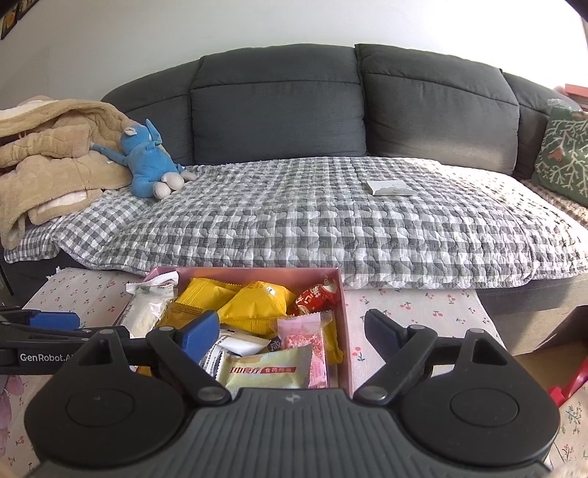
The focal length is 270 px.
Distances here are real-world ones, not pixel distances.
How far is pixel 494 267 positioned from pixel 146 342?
1.373ft

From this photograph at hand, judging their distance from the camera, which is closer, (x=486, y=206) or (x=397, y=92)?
(x=486, y=206)

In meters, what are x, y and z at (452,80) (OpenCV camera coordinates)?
(0.524, -0.552, 0.648)

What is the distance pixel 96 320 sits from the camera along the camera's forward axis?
12.52 inches

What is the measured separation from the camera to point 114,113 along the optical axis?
0.753 m

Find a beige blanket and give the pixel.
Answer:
[48, 158]

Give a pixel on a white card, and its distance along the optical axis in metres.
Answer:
[390, 188], 0.419 metres

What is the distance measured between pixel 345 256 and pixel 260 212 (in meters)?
0.158

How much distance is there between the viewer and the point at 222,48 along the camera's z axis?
33.82 inches

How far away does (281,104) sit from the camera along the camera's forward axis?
75.4 cm

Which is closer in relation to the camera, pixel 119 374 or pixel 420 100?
pixel 119 374

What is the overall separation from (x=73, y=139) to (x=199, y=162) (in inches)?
17.88

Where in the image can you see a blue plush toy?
(149, 162)

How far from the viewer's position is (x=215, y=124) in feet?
2.578

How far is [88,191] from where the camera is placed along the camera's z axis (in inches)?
23.95

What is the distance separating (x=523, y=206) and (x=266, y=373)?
0.588m

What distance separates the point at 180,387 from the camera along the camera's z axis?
0.060 m

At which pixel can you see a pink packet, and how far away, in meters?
(307, 336), 0.221 meters

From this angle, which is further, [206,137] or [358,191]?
[206,137]

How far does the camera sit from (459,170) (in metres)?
0.675

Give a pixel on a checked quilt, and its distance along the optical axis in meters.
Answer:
(312, 221), 0.391 meters

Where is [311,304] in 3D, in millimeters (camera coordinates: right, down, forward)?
(22, 59, 291)

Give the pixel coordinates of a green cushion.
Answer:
(566,154)
